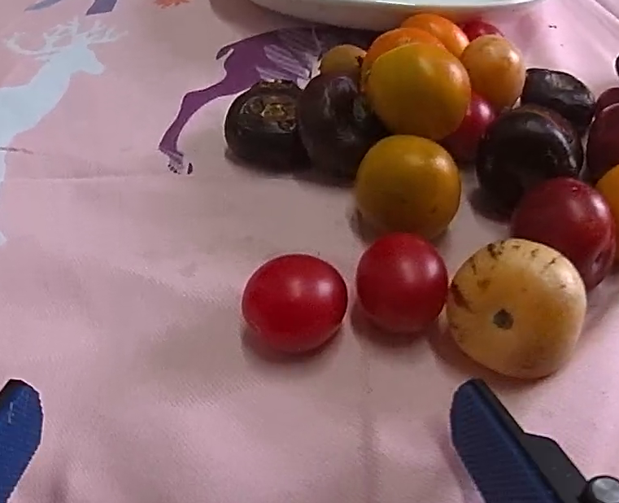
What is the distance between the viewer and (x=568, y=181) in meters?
0.149

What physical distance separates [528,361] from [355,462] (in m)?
0.054

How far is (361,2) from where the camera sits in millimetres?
243

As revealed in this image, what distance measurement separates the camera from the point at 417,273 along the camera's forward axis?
142mm

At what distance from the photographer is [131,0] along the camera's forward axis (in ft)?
1.156

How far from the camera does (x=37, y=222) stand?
186mm

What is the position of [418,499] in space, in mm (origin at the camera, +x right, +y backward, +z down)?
(29, -114, 62)

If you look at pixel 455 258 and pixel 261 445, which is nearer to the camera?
pixel 261 445

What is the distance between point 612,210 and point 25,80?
329mm

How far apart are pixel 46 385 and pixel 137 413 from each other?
0.109ft

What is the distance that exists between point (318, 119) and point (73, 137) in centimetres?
13.0

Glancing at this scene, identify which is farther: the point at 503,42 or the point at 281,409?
the point at 503,42

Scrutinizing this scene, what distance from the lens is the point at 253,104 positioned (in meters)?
0.206

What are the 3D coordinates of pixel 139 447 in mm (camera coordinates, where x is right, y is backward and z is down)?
(-46, -127, 55)

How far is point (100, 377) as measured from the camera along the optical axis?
142 millimetres

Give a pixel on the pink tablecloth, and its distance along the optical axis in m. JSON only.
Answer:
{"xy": [106, 427], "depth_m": 0.131}

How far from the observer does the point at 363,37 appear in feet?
0.928

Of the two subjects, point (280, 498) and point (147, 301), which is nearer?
point (280, 498)
